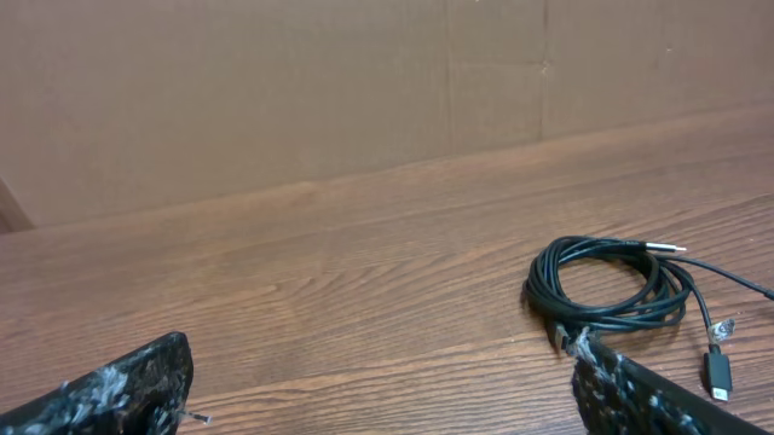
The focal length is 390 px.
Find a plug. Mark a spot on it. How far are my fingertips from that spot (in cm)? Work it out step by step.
Where the fingertips would meet: pixel (384, 357), depth: about 9.5 cm
Plug: pixel (716, 360), depth: about 25.1 cm
Ahead = object depth - fingertip depth = 25.1 - 9.5 = 15.6 cm
Right of the fingertips: about 21.3 cm
Down from the fingertips: about 5.8 cm
Total distance = sqrt(ahead^2 + right^2 + down^2) = sqrt(15.6^2 + 21.3^2 + 5.8^2) = 27.0 cm
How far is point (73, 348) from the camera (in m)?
0.362
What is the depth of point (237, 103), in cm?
56.2
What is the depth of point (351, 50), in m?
0.546
